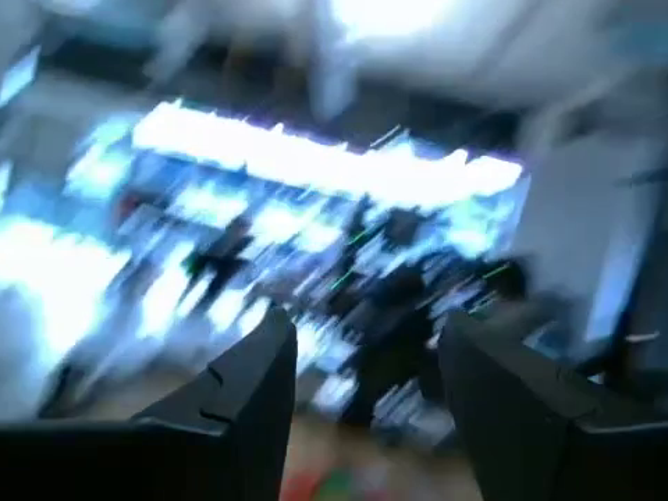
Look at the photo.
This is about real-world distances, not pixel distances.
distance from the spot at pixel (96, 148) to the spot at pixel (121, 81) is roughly 1.6 feet
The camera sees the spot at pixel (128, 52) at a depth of 9.7 feet.
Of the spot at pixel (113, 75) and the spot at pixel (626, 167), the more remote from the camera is the spot at pixel (113, 75).
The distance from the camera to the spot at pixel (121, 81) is 9.8 feet.
